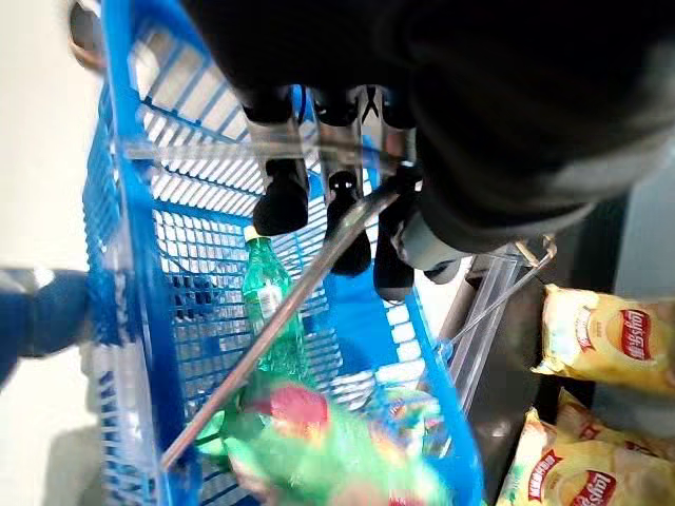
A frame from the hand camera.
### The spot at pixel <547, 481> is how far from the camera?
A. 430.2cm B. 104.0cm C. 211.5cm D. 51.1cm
D

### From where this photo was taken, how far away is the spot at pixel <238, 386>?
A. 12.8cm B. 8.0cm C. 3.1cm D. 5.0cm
A

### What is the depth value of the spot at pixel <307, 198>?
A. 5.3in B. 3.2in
A

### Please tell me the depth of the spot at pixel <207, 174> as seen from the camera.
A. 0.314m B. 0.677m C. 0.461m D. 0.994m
A

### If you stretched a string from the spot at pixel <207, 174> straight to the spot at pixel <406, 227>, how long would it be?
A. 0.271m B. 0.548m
A

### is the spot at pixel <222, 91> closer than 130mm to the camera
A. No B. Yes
A

